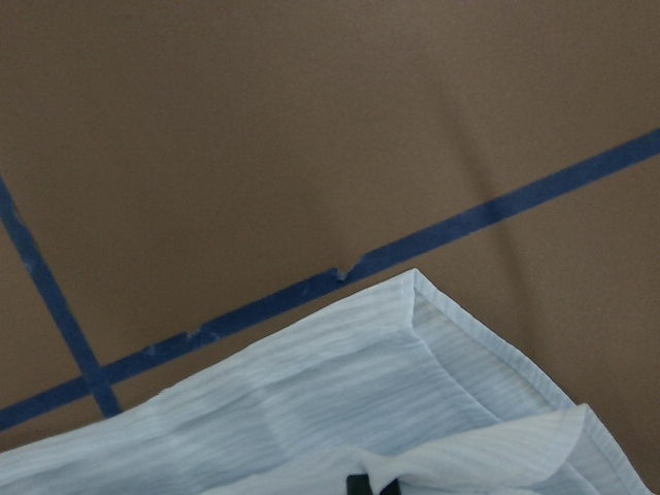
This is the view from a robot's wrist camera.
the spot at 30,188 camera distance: 209 millimeters.
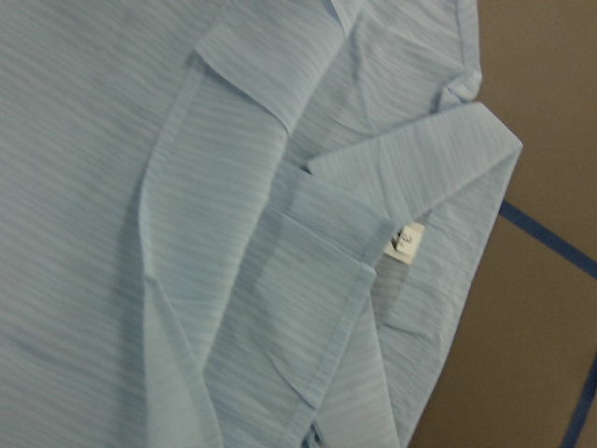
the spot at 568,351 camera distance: 271 millimeters.
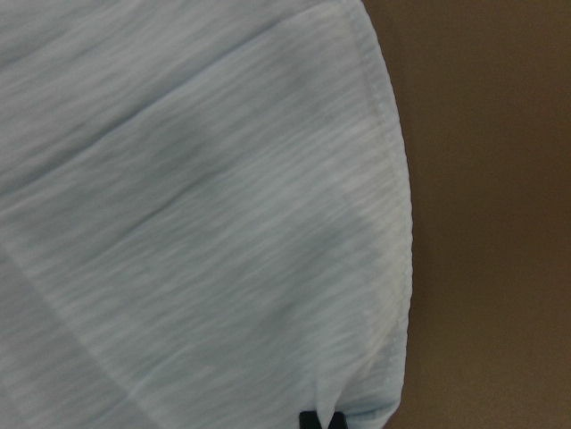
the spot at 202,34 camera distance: 145 millimeters.
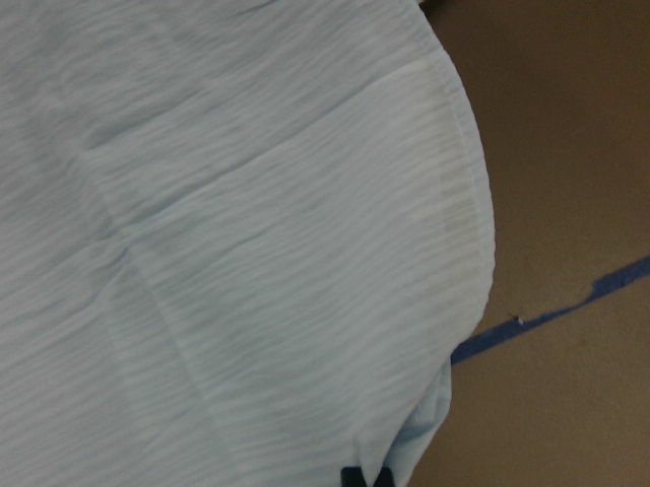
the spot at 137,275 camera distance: 231 millimeters.
